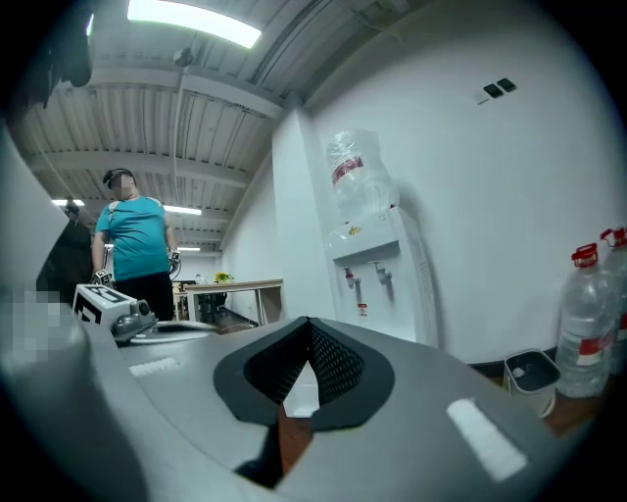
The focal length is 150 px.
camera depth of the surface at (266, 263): 2.11 metres
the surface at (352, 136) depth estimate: 0.55 metres
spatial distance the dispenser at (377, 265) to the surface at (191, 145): 3.10 metres
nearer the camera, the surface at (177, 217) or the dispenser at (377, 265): the dispenser at (377, 265)
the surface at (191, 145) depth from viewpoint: 1.77 metres
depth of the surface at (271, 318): 1.99 metres
